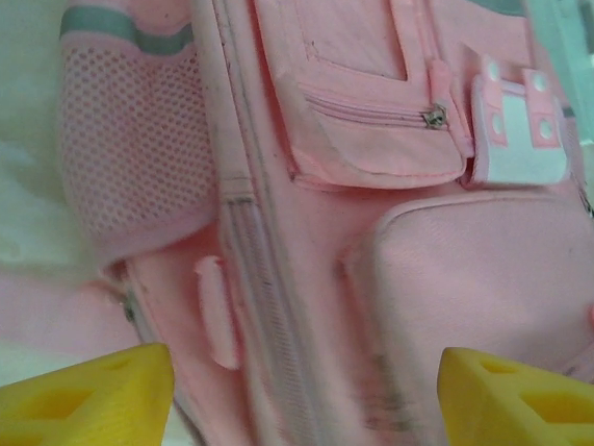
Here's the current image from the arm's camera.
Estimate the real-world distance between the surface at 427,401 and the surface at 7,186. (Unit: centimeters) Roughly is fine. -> Approx. 18 cm.
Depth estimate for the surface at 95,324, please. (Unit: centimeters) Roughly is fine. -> Approx. 18 cm.
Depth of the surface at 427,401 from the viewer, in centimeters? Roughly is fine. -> Approx. 14 cm.
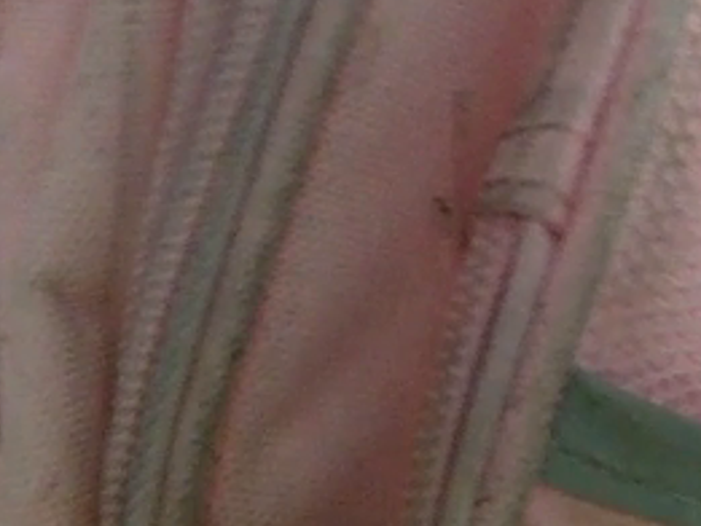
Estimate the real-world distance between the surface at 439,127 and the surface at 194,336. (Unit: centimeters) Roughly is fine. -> Approx. 3 cm.
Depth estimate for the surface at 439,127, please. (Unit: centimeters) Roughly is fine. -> Approx. 10 cm.
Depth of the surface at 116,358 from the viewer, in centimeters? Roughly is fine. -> Approx. 10 cm.
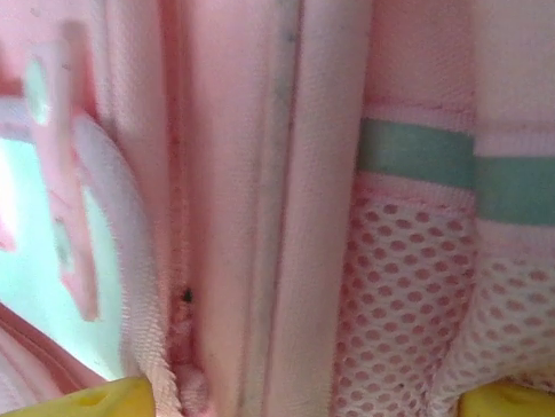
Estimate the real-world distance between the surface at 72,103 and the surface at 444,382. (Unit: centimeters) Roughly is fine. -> Approx. 9 cm.
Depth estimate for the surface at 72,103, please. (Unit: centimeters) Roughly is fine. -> Approx. 9 cm.
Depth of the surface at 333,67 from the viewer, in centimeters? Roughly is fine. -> Approx. 7 cm.
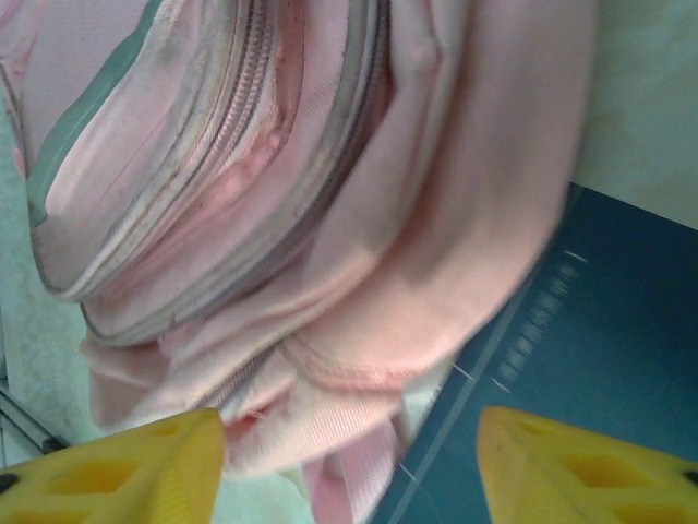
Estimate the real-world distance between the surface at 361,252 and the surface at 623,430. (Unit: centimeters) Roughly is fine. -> Approx. 9 cm.
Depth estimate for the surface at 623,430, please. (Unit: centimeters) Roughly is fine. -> Approx. 12 cm.
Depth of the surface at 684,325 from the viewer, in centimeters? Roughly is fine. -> Approx. 11 cm.
